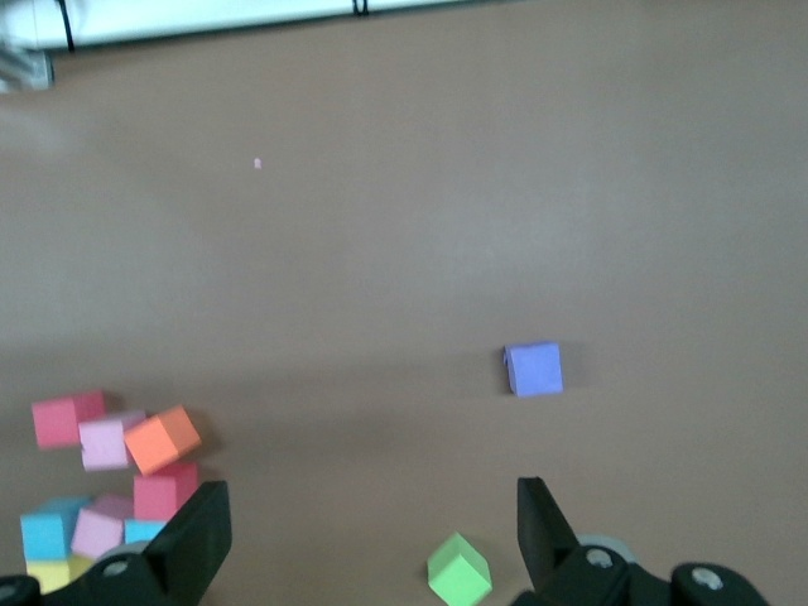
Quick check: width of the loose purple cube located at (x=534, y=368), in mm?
68 millimeters

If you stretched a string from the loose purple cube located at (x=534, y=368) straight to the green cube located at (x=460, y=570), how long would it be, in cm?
28.2 centimeters

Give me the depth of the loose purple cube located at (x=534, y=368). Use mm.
620 millimeters

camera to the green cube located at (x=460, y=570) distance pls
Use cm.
63.4 centimeters

